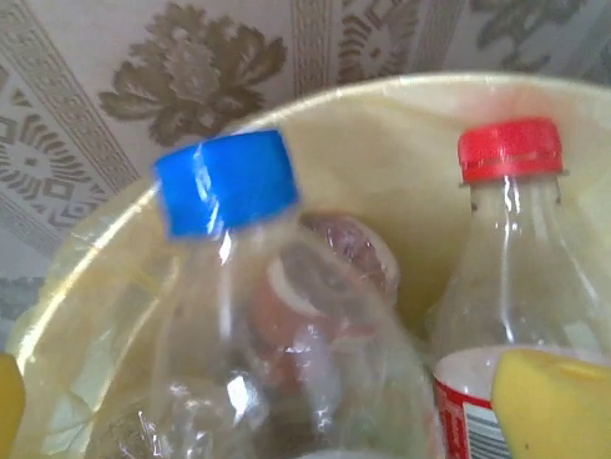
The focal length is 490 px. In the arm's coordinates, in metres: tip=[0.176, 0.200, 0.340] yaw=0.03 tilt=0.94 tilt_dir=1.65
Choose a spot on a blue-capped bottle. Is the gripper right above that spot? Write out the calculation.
Blue-capped bottle: at (291, 388)
Spot straight below the gripper: (265, 390)
Error right in the image ~ 0.007 m
Error up in the image ~ 0.001 m
Image right, in the arm's axes = (cos(yaw), sin(yaw)) = (cos(0.03), sin(0.03)) = (1.000, 0.030)
Image up, in the arm's axes = (-sin(yaw), cos(yaw)) = (-0.030, 1.000)
Move = error right * image right + error up * image up = 0.007 * (1.000, 0.030) + 0.001 * (-0.030, 1.000) = (0.007, 0.001) m
New position = tip + move = (0.176, 0.200) + (0.007, 0.001) = (0.183, 0.201) m
Distance to move = sqrt(0.007**2 + 0.001**2) = 0.007 m
Lined up (within 0.02 m)? 0.007 < 0.02, so yes
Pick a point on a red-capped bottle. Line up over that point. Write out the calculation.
Red-capped bottle: at (519, 292)
Spot straight below the gripper: (265, 390)
Error right in the image ~ 0.078 m
Error up in the image ~ 0.029 m
Image right, in the arm's axes = (cos(yaw), sin(yaw)) = (cos(0.03), sin(0.03)) = (1.000, 0.030)
Image up, in the arm's axes = (-sin(yaw), cos(yaw)) = (-0.030, 1.000)
Move = error right * image right + error up * image up = 0.078 * (1.000, 0.030) + 0.029 * (-0.030, 1.000) = (0.077, 0.031) m
New position = tip + move = (0.176, 0.200) + (0.077, 0.031) = (0.253, 0.231) m
Distance to move = sqrt(0.077**2 + 0.031**2) = 0.083 m
Lined up already (within 0.02 m)? 0.083 >= 0.02, so no
